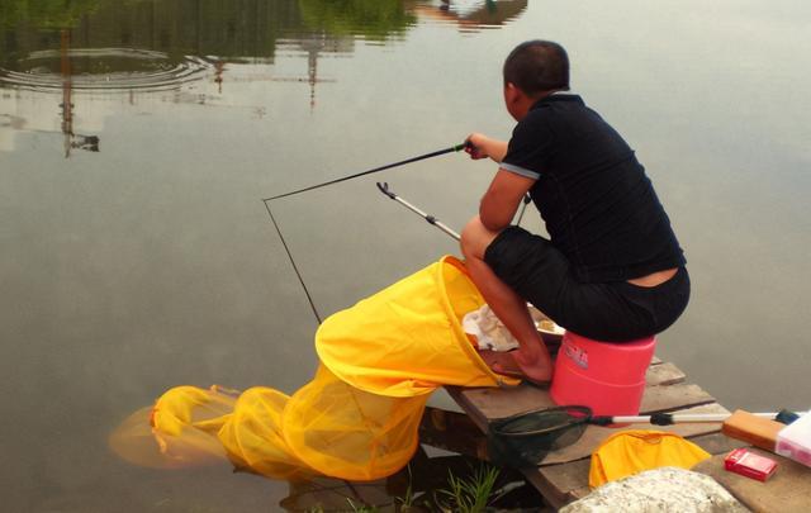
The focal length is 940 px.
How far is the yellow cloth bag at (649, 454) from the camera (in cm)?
300.4
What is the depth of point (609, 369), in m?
3.322
